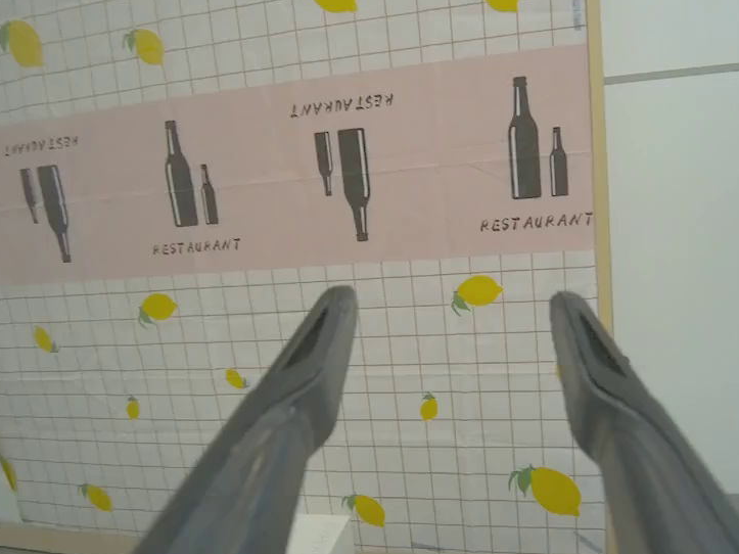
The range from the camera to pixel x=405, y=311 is 0.859m.
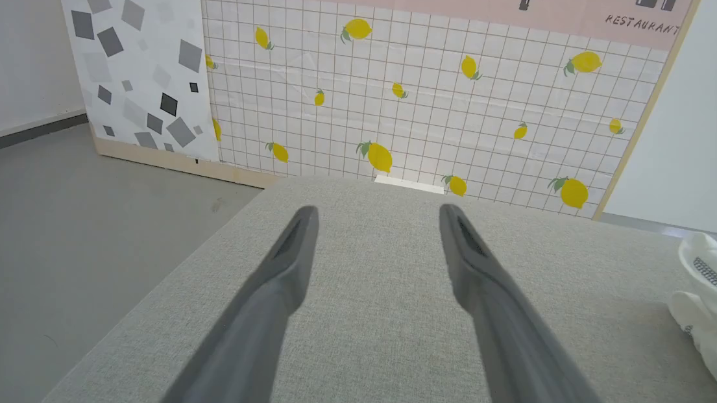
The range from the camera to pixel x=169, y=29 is 0.977m.
